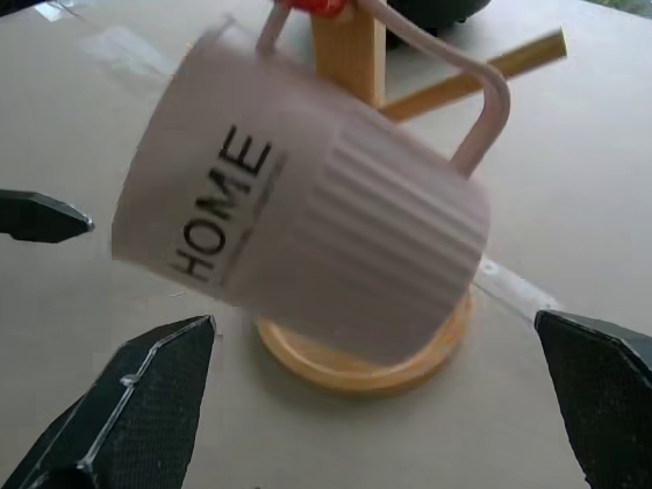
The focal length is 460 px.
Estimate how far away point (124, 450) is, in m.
0.062
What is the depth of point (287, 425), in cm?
21.9
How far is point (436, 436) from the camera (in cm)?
20.9
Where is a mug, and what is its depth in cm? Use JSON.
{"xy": [300, 227], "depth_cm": 12.5}
